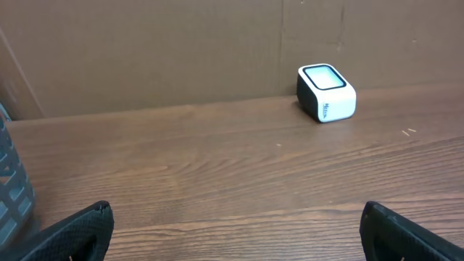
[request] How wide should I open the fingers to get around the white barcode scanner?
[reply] 12.0cm
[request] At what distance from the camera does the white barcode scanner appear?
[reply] 46.8cm
